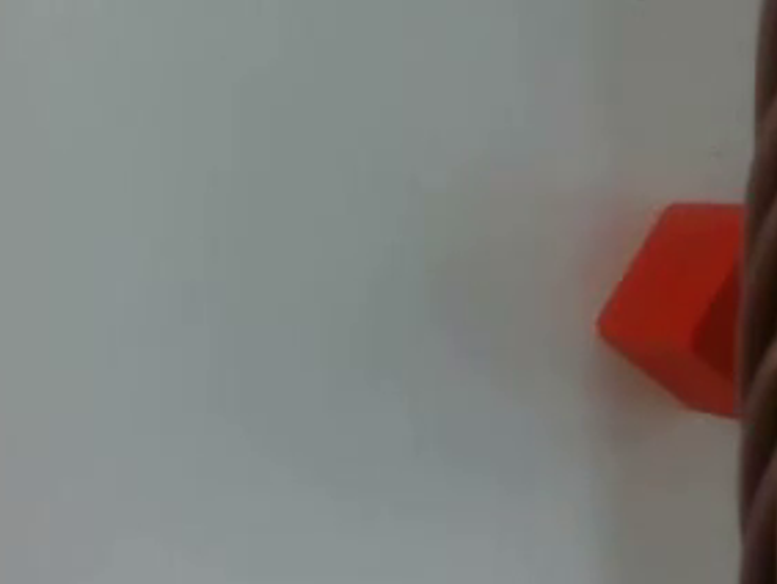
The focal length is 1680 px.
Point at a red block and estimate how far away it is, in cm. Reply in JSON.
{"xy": [665, 318], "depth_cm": 30.3}
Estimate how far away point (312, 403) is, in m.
0.298
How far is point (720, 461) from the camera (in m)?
0.331
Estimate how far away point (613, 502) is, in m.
0.322
